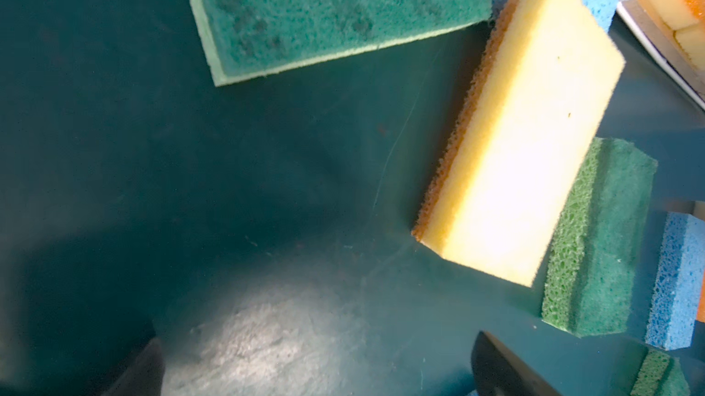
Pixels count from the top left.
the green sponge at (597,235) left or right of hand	Right.
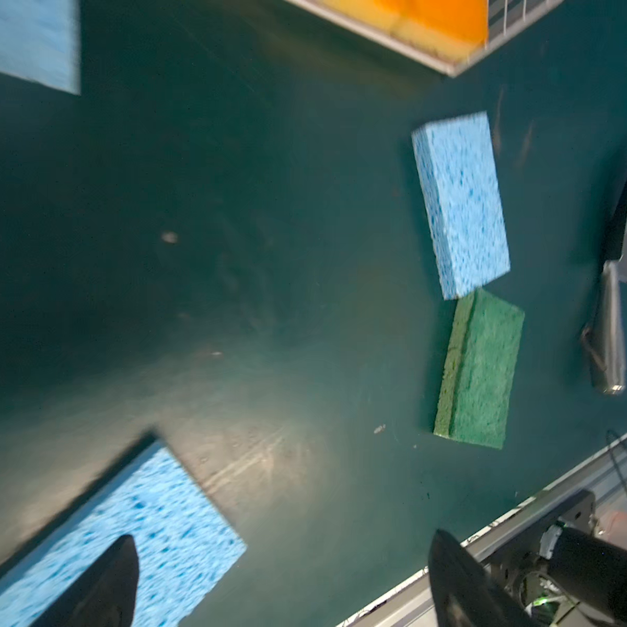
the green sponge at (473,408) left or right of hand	Right.
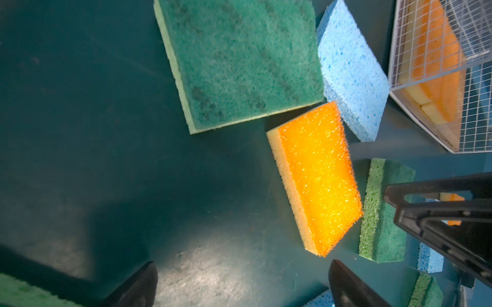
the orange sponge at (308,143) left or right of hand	Right.
